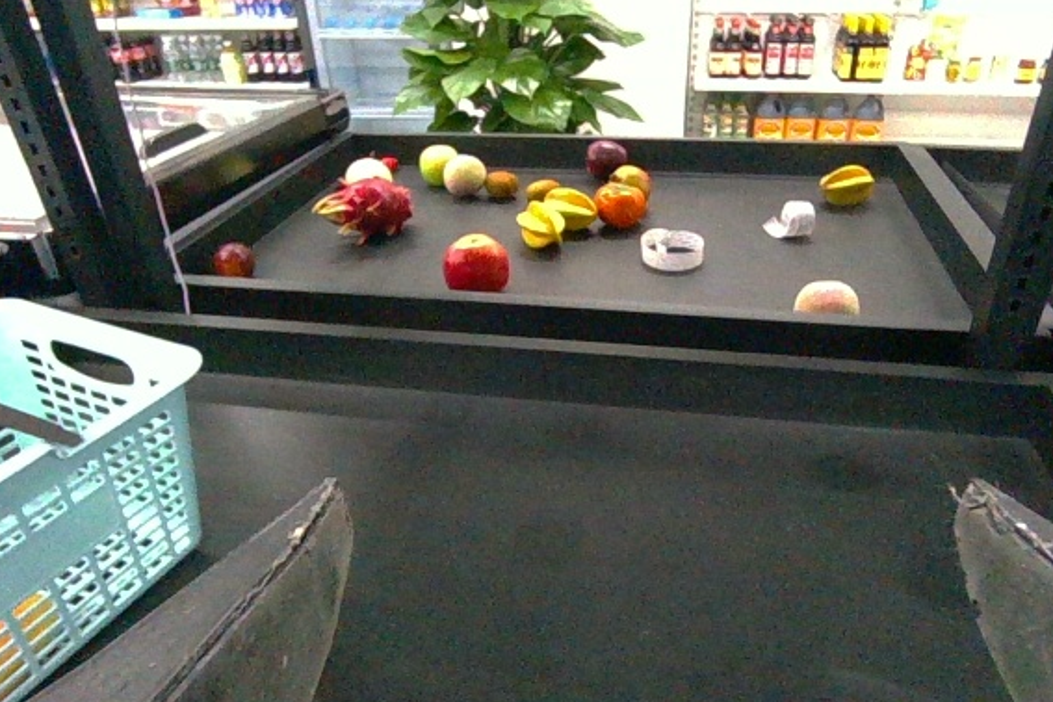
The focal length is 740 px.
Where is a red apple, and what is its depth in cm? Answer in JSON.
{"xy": [474, 259], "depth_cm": 105.4}
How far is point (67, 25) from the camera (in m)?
0.783
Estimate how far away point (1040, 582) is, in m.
0.082
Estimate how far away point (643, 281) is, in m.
1.120
